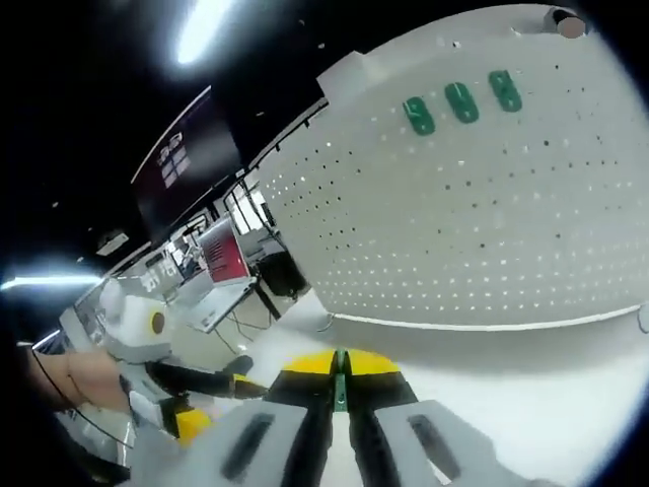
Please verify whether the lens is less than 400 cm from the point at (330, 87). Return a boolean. true
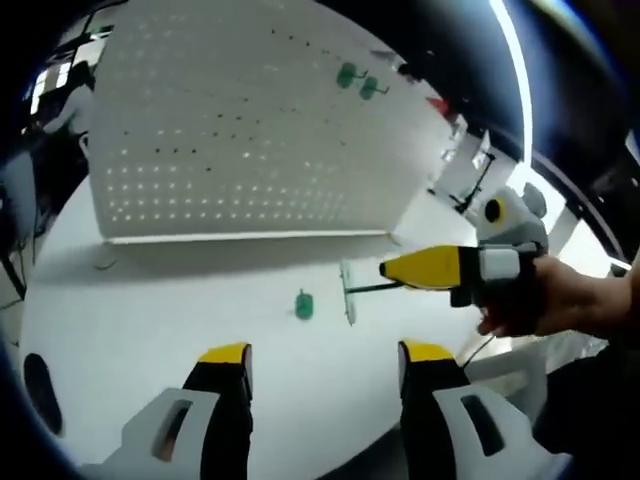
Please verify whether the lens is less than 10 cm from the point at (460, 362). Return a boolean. false
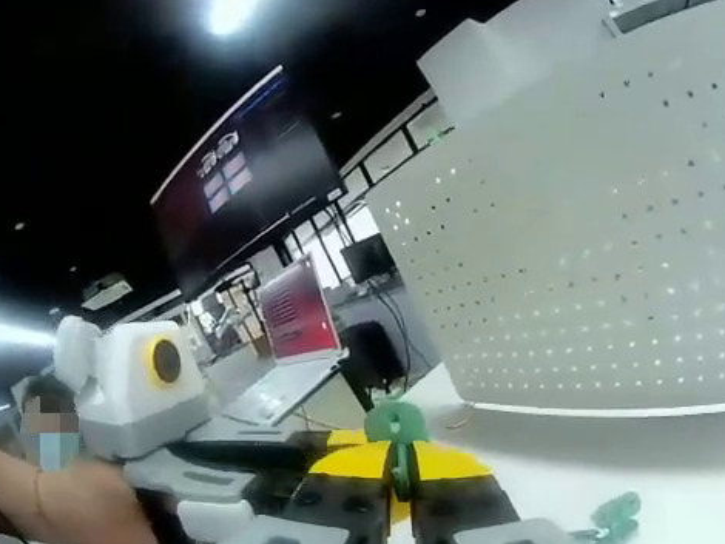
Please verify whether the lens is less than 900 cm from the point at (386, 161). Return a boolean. true
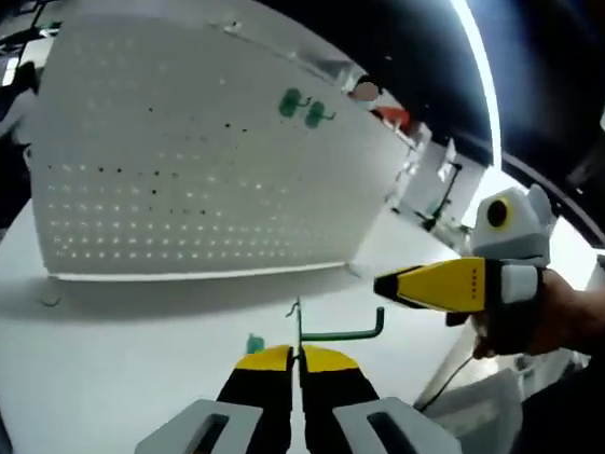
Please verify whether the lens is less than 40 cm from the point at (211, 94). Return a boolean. true
